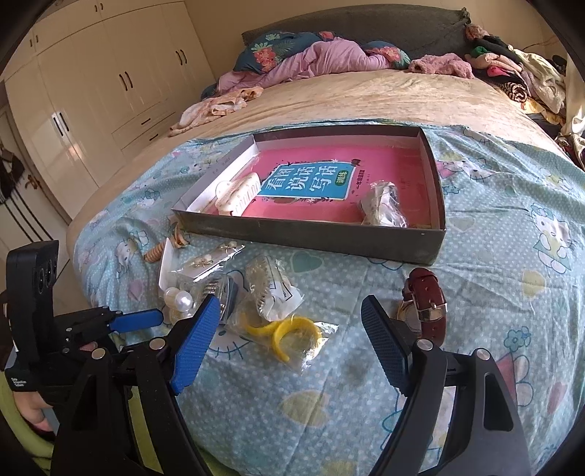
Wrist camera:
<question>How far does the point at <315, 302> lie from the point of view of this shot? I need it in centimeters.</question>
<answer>About 17.9 cm from the camera.</answer>
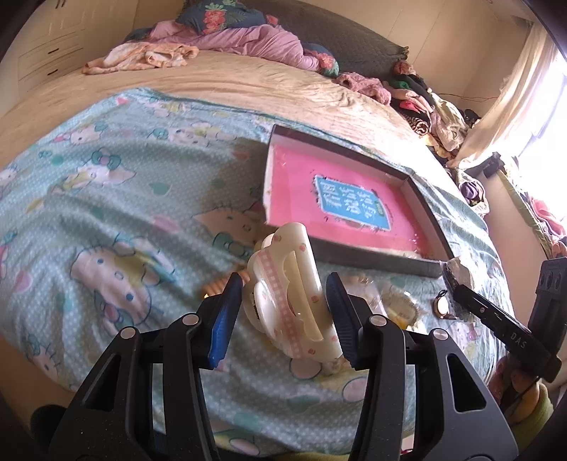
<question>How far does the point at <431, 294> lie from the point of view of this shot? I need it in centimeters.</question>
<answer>About 26.2 cm from the camera.</answer>
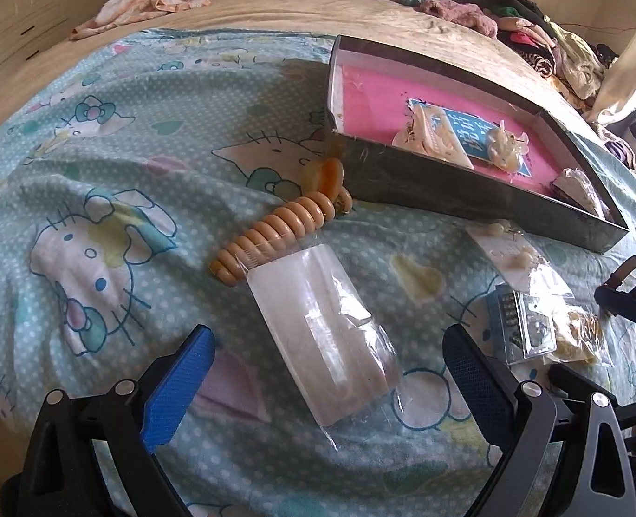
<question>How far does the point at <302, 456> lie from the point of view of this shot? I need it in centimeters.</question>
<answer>About 9.5 cm from the camera.</answer>
